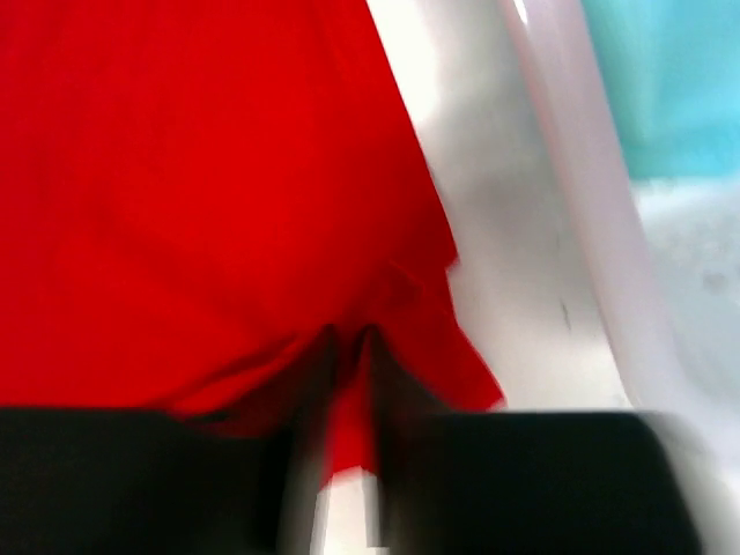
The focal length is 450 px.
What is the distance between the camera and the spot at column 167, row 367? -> 22.2 centimeters
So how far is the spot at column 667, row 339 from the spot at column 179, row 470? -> 23.4 centimeters
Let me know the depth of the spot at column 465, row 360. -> 21.3 centimeters
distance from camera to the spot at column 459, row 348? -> 21.1 centimeters
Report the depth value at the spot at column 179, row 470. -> 3.7 centimeters
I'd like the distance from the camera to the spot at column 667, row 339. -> 21.1 centimeters
